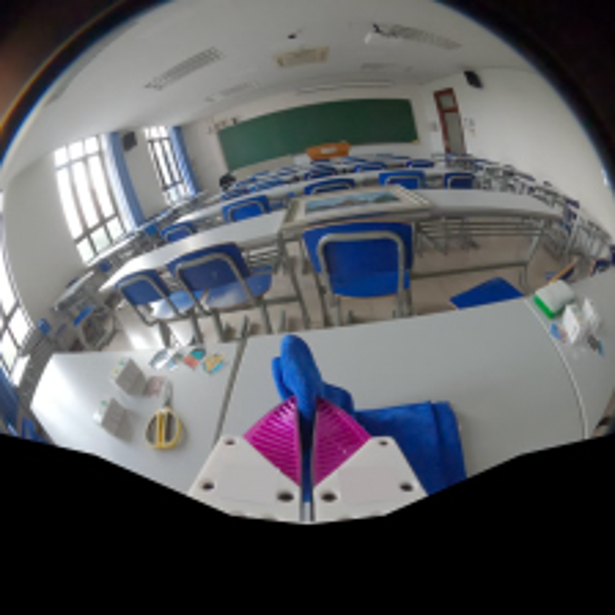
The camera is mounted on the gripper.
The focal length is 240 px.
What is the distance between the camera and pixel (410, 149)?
It's about 556.9 centimetres away.
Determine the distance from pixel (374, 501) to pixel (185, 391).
I get 41.4 centimetres.
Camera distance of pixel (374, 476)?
The camera is 7.1 centimetres from pixel (374, 476).
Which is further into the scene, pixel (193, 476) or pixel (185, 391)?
That's pixel (185, 391).
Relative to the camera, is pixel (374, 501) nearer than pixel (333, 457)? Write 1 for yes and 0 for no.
1
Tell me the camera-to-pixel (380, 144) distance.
I'd estimate 552.3 centimetres.
